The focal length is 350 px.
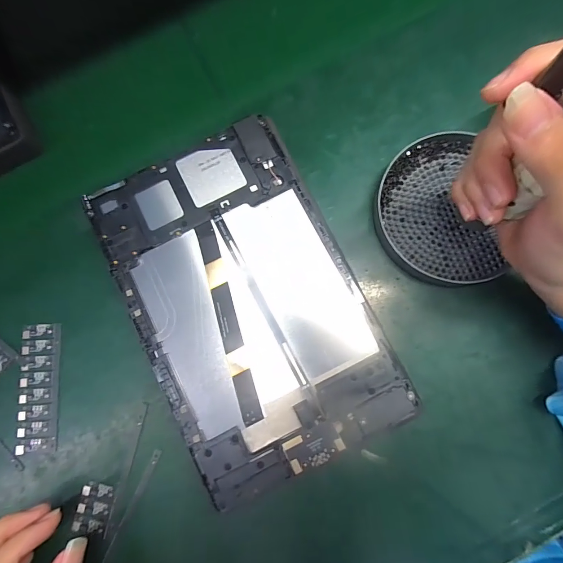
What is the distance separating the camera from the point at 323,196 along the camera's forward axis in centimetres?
28.3

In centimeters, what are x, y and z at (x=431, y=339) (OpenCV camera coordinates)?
(11.5, 4.4, 26.7)

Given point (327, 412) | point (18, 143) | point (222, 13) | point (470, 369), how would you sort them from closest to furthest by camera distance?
point (327, 412)
point (470, 369)
point (18, 143)
point (222, 13)

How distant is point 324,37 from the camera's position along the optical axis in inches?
12.20

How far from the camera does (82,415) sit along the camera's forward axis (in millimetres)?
270

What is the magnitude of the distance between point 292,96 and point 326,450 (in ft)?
0.922

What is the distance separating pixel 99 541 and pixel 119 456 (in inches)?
2.31

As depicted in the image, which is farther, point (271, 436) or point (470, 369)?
point (470, 369)

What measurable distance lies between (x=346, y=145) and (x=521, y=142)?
162 millimetres

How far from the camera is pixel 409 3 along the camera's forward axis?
0.309 metres

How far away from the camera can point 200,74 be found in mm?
318

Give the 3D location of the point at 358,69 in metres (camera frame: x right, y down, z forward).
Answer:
(0.066, -0.181, 0.298)

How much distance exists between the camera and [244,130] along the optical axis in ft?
0.877

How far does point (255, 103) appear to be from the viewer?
304mm

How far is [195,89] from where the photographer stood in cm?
31.6

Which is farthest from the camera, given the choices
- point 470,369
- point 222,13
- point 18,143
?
point 222,13

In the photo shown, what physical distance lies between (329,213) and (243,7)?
0.752ft

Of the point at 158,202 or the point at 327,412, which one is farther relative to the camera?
the point at 158,202

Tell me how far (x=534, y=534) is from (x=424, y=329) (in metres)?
0.155

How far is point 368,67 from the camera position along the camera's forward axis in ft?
0.977

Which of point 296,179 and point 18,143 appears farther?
point 18,143

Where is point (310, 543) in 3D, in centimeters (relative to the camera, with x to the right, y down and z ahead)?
(2.0, 18.1, 24.2)

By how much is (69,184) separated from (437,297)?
1.053 ft
